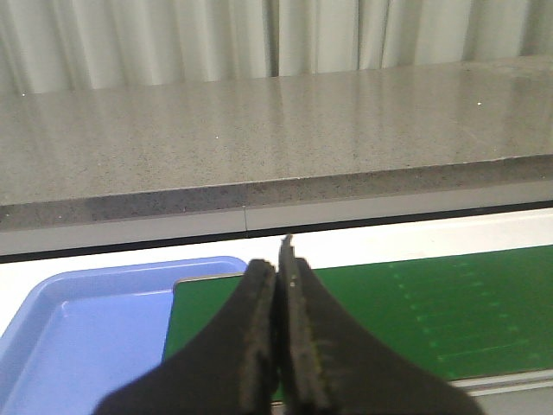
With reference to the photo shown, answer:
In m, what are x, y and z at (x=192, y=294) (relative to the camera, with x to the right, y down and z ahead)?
(-0.086, 0.107, 0.430)

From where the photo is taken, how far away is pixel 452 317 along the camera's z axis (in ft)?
1.25

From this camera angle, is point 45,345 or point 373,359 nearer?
point 373,359

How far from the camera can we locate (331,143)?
2.355ft

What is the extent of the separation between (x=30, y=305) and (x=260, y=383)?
505 mm

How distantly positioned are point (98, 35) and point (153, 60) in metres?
0.14

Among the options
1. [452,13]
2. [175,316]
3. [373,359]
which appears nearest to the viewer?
[373,359]

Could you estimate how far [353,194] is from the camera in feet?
2.04

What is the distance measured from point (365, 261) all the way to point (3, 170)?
1.881 feet

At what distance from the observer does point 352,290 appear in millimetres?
421

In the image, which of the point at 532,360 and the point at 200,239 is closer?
the point at 532,360

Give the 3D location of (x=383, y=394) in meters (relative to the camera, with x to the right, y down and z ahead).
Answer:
(0.014, 0.028, 0.058)

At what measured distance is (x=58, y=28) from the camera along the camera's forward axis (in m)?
1.09

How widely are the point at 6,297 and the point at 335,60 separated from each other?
966 mm

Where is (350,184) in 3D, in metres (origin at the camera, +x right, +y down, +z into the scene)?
(0.106, -0.005, 0.615)

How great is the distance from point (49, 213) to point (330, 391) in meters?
0.61

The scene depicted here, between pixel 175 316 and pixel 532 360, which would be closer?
pixel 532 360

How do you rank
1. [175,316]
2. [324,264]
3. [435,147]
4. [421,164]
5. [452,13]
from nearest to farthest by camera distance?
[175,316], [324,264], [421,164], [435,147], [452,13]

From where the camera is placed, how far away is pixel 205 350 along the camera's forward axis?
2.75 inches

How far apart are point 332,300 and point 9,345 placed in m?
0.47

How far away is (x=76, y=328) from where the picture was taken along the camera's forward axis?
0.49m

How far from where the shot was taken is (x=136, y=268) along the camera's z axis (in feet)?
1.74

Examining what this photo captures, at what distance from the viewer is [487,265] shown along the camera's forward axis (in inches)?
17.36
